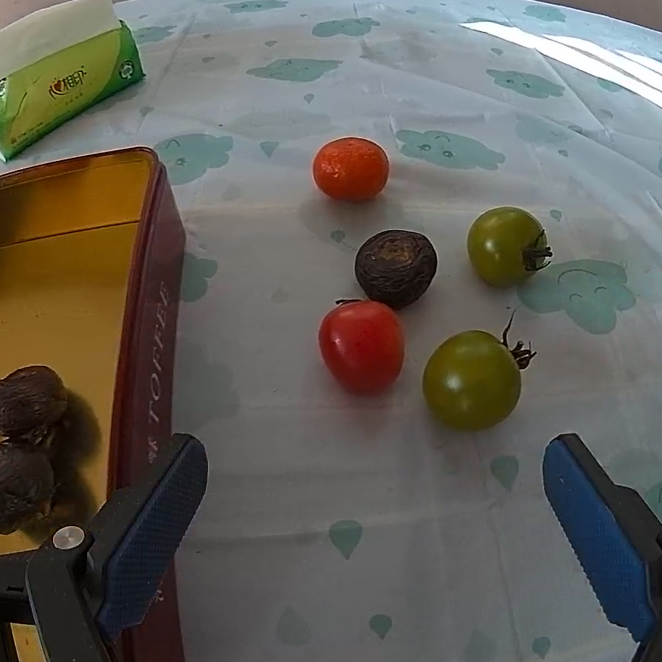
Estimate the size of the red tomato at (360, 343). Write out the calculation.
Actual size ≈ 3.4 cm
Opposite edges: (358, 301), (364, 393)
Size in pixels = √((364 − 358)² + (393 − 301)²) = 92 px
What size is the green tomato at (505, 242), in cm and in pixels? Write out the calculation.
Actual size ≈ 3.4 cm
Opposite edges: (489, 210), (524, 280)
Size in pixels = √((524 − 489)² + (280 − 210)²) = 78 px
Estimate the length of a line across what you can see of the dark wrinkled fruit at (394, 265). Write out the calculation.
Actual size ≈ 3.4 cm
Opposite edges: (358, 250), (430, 281)
Size in pixels = √((430 − 358)² + (281 − 250)²) = 78 px
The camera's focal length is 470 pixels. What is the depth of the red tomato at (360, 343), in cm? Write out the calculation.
Distance from the camera = focal length × actual size ÷ size in pixels = 470 × 3.4 ÷ 92 = 17.4 cm
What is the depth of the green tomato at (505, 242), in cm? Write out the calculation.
Distance from the camera = focal length × actual size ÷ size in pixels = 470 × 3.4 ÷ 78 = 20.5 cm
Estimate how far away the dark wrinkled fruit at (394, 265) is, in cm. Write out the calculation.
Distance from the camera = focal length × actual size ÷ size in pixels = 470 × 3.4 ÷ 78 = 20.5 cm
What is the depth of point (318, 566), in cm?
14.3
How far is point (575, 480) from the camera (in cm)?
9.0
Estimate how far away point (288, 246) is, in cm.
22.2
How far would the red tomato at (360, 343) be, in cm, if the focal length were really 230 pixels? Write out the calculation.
Distance from the camera = focal length × actual size ÷ size in pixels = 230 × 3.4 ÷ 92 = 8.5 cm
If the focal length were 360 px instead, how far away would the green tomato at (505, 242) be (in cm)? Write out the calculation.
Distance from the camera = focal length × actual size ÷ size in pixels = 360 × 3.4 ÷ 78 = 15.7 cm
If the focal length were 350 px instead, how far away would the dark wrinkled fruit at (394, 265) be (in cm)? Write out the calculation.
Distance from the camera = focal length × actual size ÷ size in pixels = 350 × 3.4 ÷ 78 = 15.3 cm
